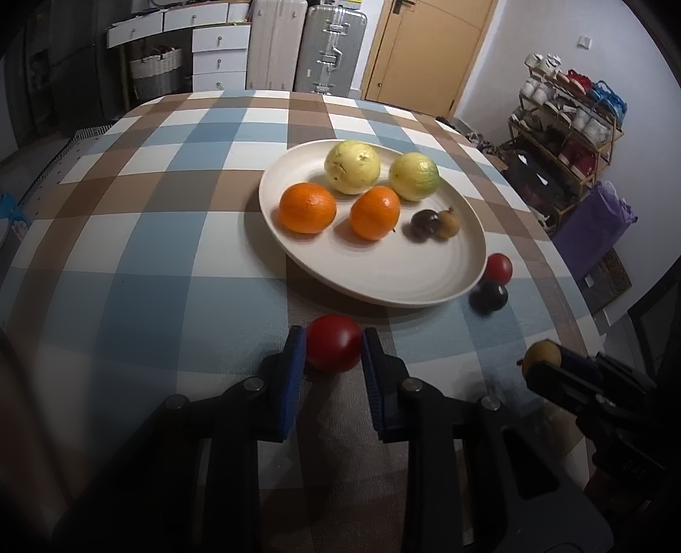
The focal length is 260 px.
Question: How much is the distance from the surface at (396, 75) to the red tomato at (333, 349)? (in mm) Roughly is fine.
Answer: 2345

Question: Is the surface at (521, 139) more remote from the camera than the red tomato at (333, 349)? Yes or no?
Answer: Yes.

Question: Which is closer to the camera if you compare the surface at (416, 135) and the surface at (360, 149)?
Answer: surface at (360, 149)

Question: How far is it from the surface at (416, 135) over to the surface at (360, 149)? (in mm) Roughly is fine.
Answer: 269

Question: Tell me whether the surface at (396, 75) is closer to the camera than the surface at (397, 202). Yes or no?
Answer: No.

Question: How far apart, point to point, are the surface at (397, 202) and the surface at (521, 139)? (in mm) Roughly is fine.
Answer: 1765

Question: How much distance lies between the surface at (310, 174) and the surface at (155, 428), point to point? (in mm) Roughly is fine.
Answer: 235

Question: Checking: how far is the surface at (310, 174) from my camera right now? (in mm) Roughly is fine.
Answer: 241

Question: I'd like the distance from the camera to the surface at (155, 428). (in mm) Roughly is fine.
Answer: 52

